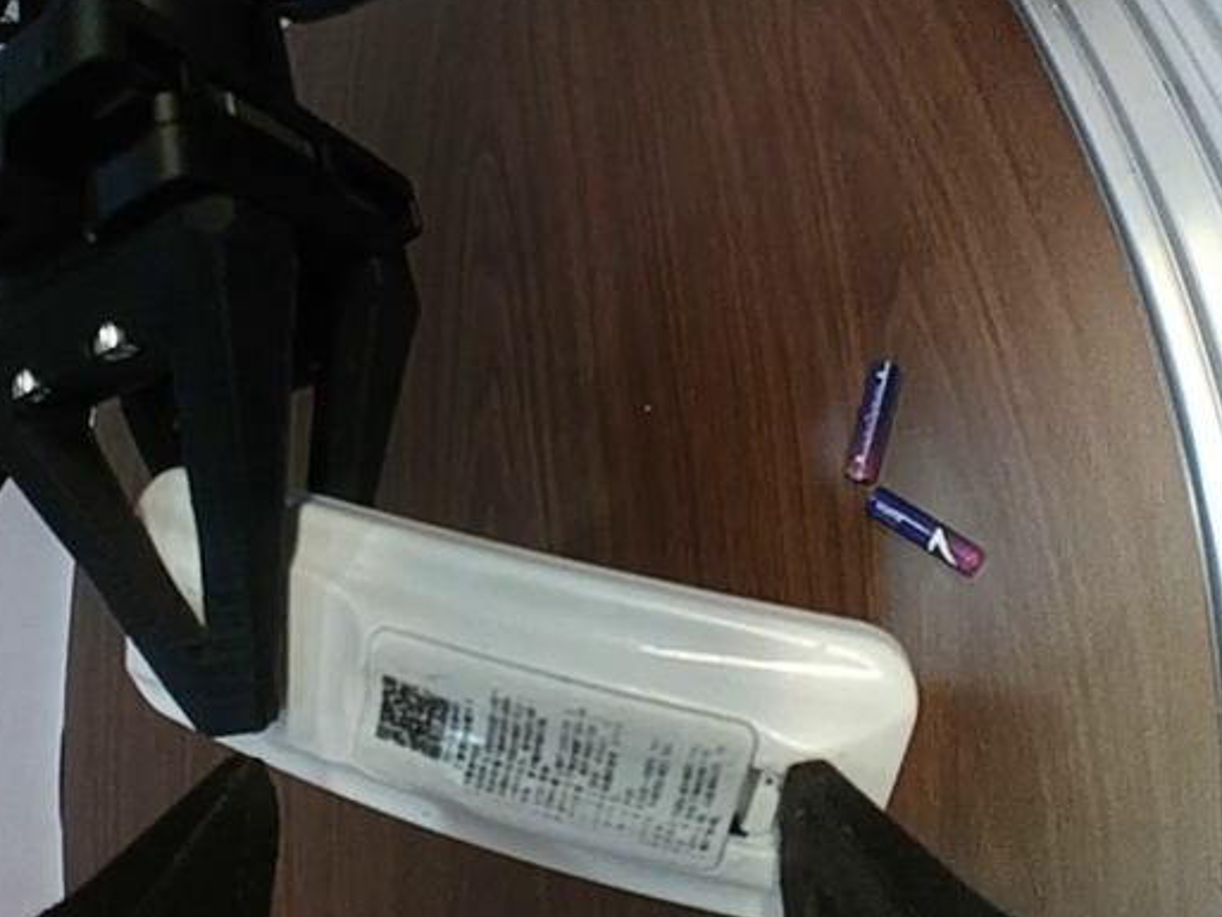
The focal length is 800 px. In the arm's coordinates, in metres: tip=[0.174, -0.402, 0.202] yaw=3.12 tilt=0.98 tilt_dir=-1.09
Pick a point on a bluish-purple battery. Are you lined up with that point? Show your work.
Bluish-purple battery: at (875, 415)
Where the gripper would land, going straight down: (565, 799)
Error right in the picture ≈ 0.018 m
Error up in the picture ≈ 0.105 m
Picture right, in the arm's axes = (cos(yaw), sin(yaw)) = (cos(3.12), sin(3.12)) = (-1.000, 0.022)
Picture up, in the arm's axes = (-sin(yaw), cos(yaw)) = (-0.022, -1.000)
Move = error right × picture right + error up × picture up = 0.018 × (-1.000, 0.022) + 0.105 × (-0.022, -1.000) = (-0.020, -0.105) m
Target = tip + move = (0.174, -0.402) + (-0.020, -0.105) = (0.154, -0.507) m
Length of the move = √((-0.020)² + (-0.105)²) = 0.107 m
Lined up (within 0.02 m)? 0.107 ≥ 0.02, so no
